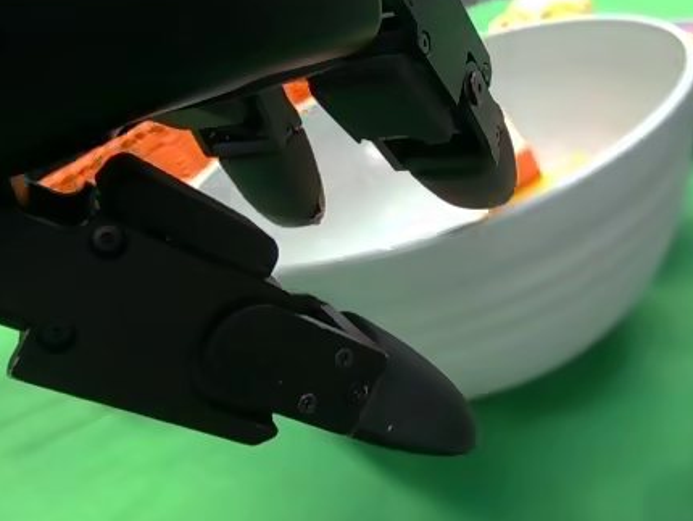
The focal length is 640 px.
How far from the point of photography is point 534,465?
0.21m

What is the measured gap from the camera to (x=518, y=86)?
30.3cm

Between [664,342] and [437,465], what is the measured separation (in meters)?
0.10

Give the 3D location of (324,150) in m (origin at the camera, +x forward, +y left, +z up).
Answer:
(0.346, 0.012, 0.060)

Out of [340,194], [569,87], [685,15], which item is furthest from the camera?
[685,15]

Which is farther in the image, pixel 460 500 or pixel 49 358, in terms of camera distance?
pixel 460 500

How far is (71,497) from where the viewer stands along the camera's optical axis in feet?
0.94

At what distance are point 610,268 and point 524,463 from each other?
0.240 feet

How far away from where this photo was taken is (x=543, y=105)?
0.29 meters

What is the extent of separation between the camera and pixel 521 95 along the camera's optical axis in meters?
0.30

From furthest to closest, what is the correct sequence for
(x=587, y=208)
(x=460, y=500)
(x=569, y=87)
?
(x=569, y=87), (x=460, y=500), (x=587, y=208)

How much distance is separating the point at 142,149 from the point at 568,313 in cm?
36.9

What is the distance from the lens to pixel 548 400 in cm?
22.9

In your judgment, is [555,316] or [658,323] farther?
[658,323]

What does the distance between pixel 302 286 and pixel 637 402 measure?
0.406 feet

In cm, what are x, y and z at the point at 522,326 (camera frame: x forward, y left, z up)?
(18.6, -5.2, -1.9)

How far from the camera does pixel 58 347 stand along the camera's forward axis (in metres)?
0.10

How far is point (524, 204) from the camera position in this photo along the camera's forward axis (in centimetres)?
16.0

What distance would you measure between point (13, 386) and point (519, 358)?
12.66 inches

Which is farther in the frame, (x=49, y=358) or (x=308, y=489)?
(x=308, y=489)

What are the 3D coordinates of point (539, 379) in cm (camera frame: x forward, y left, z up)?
(23.8, -7.3, -4.5)

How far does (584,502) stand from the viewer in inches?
7.55
